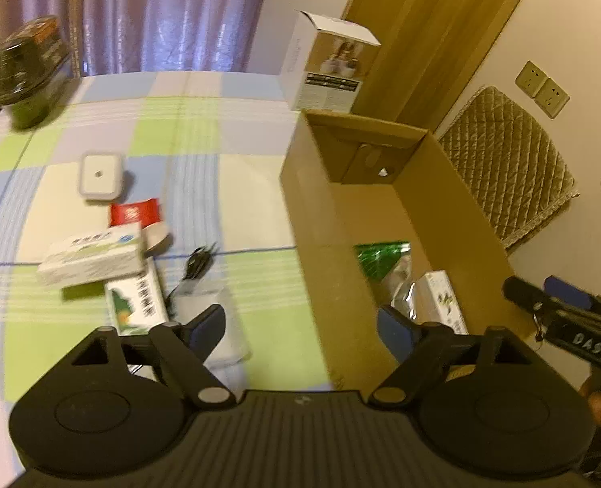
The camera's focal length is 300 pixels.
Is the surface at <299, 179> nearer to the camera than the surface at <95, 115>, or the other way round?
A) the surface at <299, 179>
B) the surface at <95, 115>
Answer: A
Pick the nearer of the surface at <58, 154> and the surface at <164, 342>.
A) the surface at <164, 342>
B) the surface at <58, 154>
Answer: A
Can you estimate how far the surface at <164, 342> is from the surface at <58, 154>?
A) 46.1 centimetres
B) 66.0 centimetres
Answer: A
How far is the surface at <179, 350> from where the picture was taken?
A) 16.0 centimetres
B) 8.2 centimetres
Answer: B
